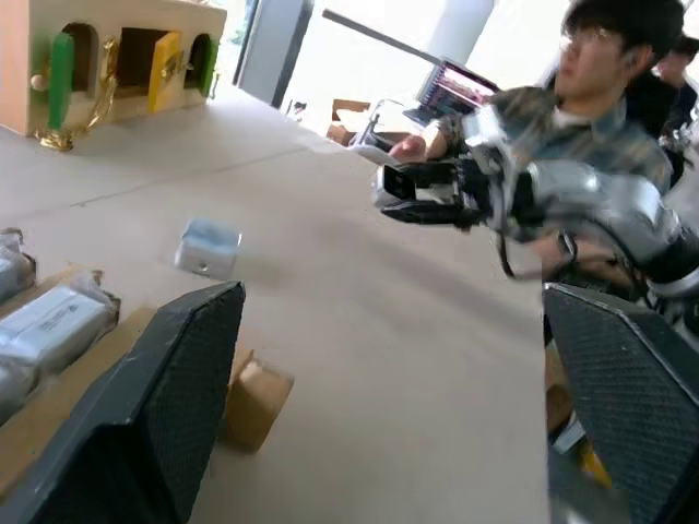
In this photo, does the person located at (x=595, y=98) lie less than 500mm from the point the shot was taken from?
no
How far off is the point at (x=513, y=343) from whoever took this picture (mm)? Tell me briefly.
About 401mm from the camera.
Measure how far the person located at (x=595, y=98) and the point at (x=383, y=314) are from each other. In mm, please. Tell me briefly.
About 846mm.
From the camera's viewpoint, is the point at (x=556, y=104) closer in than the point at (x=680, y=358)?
no
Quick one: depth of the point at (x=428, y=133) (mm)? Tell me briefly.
1155mm.
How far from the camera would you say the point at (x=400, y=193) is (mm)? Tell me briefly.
415mm.
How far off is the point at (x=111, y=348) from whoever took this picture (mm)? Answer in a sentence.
It's about 189mm away.
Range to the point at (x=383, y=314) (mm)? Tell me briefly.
About 365mm from the camera.
